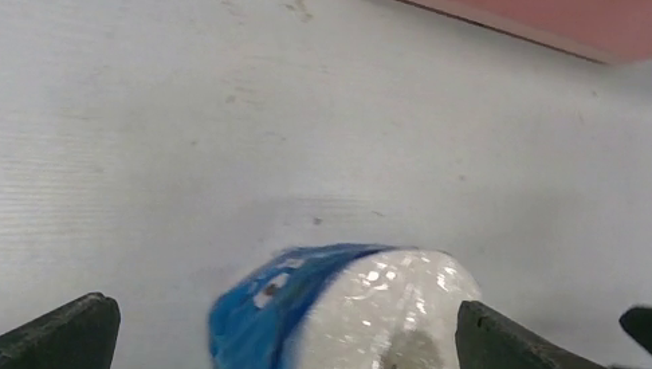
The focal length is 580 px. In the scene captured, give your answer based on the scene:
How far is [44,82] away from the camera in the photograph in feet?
0.926

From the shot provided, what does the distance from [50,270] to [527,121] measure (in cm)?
34.4

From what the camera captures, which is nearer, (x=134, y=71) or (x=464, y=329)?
(x=464, y=329)

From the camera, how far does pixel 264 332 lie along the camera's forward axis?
0.247 metres

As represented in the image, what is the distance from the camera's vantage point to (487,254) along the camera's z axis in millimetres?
412

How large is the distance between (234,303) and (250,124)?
104mm

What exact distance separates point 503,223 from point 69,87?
0.978 feet

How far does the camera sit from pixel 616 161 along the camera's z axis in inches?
19.44

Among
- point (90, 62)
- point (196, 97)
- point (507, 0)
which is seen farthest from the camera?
point (507, 0)

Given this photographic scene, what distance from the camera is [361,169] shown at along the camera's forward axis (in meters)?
0.367

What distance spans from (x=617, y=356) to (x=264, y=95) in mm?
359

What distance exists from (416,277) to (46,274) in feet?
0.574

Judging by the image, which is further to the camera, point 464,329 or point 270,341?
point 270,341

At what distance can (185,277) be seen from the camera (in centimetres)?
30.4

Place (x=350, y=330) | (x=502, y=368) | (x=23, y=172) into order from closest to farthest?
(x=502, y=368) → (x=350, y=330) → (x=23, y=172)

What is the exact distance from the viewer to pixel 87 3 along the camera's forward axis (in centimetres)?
29.8

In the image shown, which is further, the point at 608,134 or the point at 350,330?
the point at 608,134

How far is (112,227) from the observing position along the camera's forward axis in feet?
0.947

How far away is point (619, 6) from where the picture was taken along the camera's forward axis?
0.469 metres

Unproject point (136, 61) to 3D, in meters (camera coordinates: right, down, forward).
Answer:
(-0.099, -0.064, 0.306)

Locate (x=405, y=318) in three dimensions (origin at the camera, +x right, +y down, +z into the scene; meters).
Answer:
(0.034, 0.057, 0.245)

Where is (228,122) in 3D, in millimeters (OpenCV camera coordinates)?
(-55, -34, 327)

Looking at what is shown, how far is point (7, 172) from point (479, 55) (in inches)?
12.45
